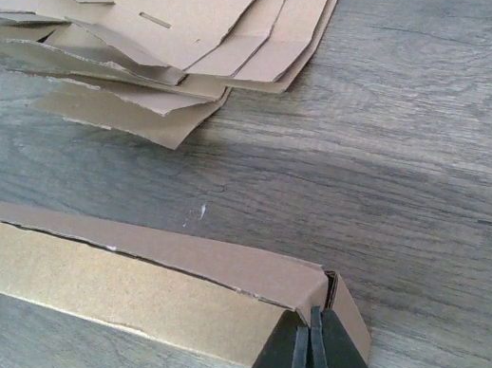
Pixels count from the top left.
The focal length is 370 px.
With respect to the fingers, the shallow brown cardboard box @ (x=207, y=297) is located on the left.
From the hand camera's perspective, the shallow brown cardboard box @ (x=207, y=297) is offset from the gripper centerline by 7 mm up.
